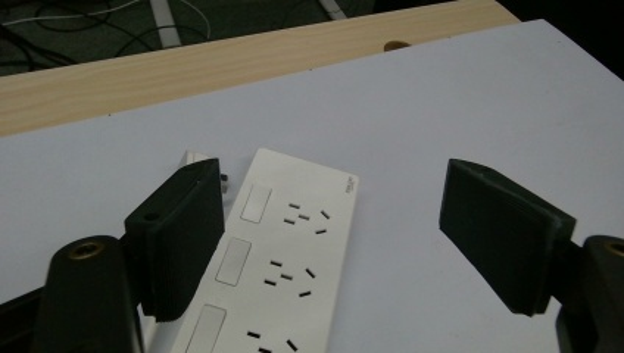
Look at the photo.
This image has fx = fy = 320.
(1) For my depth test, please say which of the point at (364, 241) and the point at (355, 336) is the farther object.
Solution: The point at (364, 241)
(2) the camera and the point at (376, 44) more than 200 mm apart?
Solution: Yes
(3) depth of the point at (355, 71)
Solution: 353 mm
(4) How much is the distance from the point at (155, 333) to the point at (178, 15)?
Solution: 1435 mm
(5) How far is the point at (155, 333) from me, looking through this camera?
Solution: 196 mm
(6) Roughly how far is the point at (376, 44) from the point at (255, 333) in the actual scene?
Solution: 375 mm
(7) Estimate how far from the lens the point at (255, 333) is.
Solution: 186 mm
